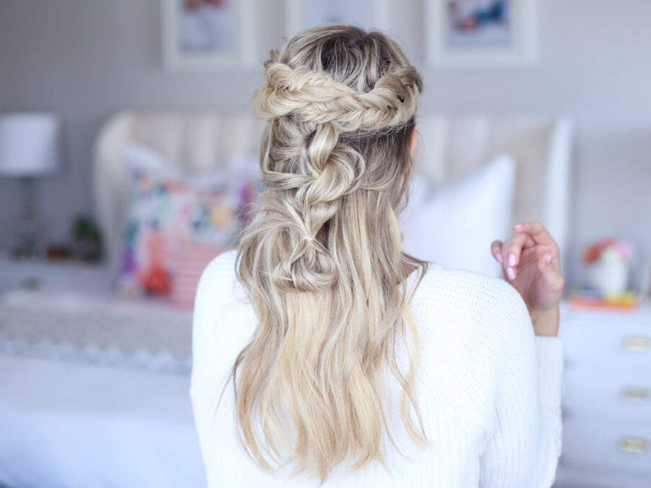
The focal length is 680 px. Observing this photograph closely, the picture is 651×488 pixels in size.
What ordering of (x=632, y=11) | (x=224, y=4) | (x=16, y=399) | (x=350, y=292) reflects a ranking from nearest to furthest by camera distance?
(x=350, y=292), (x=16, y=399), (x=632, y=11), (x=224, y=4)

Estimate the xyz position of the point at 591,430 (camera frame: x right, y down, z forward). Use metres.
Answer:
(0.92, 0.65, 2.34)

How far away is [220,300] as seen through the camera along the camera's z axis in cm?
105

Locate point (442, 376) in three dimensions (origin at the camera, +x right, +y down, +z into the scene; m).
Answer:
(0.16, 0.18, 0.93)

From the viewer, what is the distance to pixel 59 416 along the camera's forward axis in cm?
159

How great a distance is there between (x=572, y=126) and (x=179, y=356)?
1.71 metres

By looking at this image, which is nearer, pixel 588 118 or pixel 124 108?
pixel 588 118

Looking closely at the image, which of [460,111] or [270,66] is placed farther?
[460,111]

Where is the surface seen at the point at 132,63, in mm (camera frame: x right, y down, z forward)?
(-949, -886, 3351)

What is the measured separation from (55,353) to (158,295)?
702mm

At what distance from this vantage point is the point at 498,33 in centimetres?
263

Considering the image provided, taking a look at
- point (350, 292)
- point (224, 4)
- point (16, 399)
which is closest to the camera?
point (350, 292)

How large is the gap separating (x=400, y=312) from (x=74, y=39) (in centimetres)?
311

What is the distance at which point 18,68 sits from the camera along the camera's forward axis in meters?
3.66

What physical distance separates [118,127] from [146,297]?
3.26 feet

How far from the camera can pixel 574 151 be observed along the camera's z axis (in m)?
2.63

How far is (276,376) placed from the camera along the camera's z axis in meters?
0.95

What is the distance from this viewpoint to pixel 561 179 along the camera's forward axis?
249 centimetres

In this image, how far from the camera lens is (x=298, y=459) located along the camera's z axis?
979 mm

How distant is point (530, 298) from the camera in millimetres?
1207

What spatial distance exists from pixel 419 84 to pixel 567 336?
1.56 meters

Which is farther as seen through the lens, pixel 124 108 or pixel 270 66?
pixel 124 108

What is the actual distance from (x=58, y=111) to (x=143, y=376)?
227 cm
